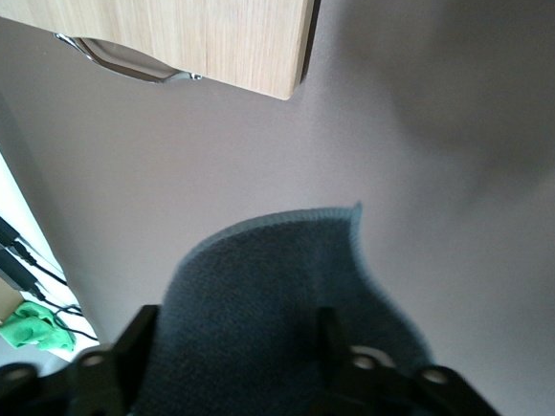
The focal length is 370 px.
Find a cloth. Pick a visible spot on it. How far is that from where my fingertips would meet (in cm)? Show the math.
Where the fingertips would meet: at (241, 322), depth ≈ 16.4 cm
Cloth: at (232, 353), depth ≈ 12.6 cm
Forward = object depth - fingertip depth = 12.6 - 16.4 = -3.8 cm
Right of the fingertips ≈ -0.1 cm
Down from the fingertips ≈ -0.3 cm
Total distance = √(forward² + right² + down²) = √((-3.8)² + (-0.1)² + (-0.3)²) = 3.8 cm
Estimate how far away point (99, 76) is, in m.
0.273
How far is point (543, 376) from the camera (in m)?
0.302
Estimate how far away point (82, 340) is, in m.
0.855
